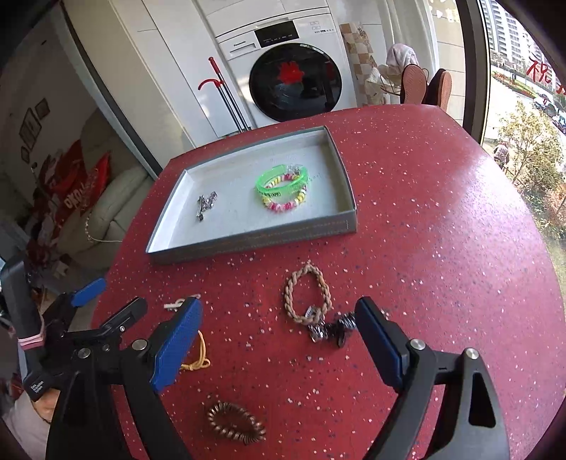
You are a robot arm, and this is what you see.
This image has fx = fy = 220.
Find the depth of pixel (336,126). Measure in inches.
Roughly 15.2 inches
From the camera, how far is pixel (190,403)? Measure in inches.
Roughly 6.7 inches
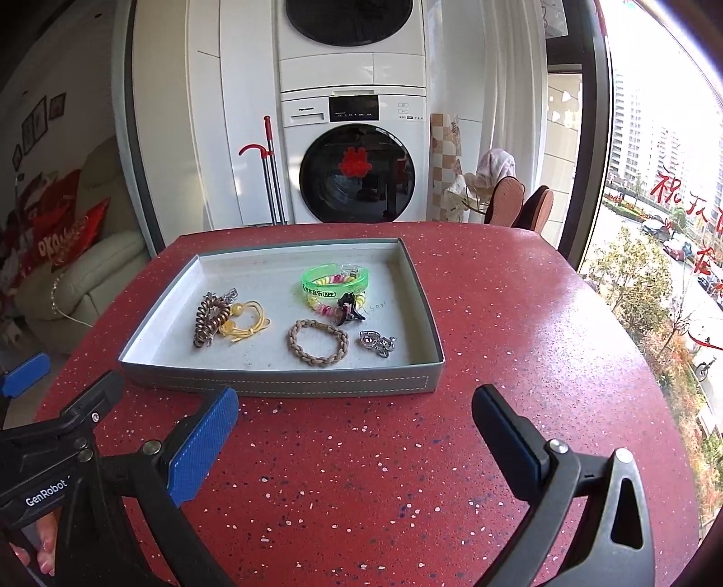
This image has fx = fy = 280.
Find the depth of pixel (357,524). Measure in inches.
Roughly 5.2 inches
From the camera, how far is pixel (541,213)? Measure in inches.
Roughly 27.6 inches
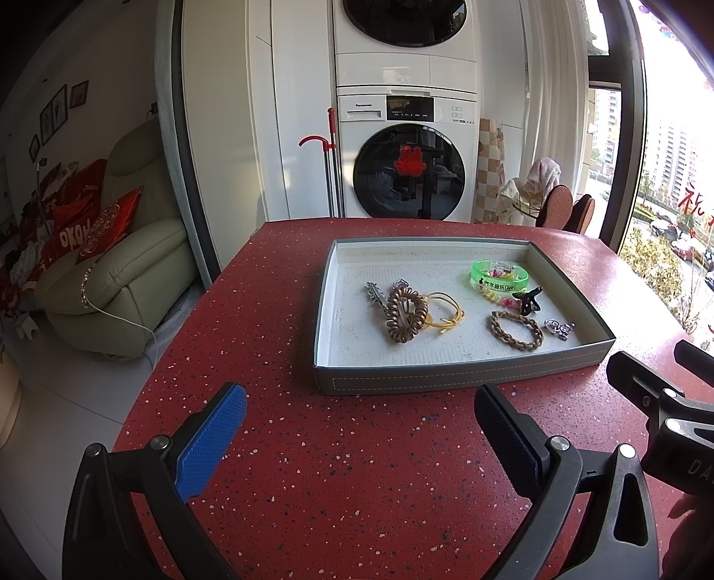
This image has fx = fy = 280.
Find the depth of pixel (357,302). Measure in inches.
Roughly 11.8 inches
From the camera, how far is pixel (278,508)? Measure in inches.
Roughly 5.4 inches
